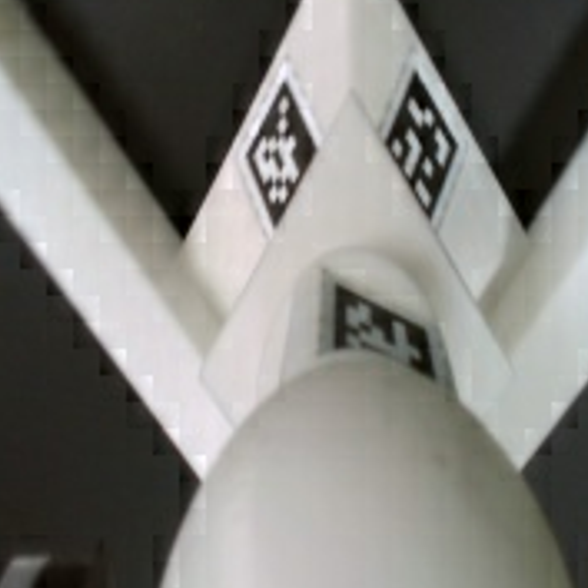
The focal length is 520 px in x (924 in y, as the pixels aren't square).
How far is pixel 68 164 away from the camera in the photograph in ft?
0.524

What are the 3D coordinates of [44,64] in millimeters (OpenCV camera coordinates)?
(-80, -42, 175)

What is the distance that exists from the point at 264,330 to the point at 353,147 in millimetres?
33

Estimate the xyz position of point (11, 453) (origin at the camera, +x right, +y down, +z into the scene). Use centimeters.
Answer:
(-11.5, 3.7, 21.9)

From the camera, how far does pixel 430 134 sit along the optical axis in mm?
164

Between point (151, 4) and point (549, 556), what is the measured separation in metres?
0.158

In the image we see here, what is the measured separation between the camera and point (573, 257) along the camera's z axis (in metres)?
0.155

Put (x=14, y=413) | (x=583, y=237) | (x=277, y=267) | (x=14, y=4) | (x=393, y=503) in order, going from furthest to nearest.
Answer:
(x=14, y=413) → (x=14, y=4) → (x=583, y=237) → (x=277, y=267) → (x=393, y=503)

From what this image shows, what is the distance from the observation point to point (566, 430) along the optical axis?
0.197m

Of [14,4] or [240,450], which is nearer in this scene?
[240,450]

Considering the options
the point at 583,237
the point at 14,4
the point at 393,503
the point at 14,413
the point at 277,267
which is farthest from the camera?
the point at 14,413

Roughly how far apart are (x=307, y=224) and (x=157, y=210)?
3.32 inches

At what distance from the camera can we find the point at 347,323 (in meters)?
0.101

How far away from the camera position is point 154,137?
187mm

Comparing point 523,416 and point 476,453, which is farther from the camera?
point 523,416

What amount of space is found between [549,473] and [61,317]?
7.56 inches

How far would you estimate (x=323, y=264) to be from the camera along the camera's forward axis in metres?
0.116

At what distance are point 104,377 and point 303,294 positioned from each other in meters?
0.126

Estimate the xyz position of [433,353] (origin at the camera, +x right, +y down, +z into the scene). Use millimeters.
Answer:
(28, 7, 105)

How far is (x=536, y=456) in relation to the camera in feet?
0.658

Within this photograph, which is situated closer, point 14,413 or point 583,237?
point 583,237

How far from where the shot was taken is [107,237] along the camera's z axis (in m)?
0.162

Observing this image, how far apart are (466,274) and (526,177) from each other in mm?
32
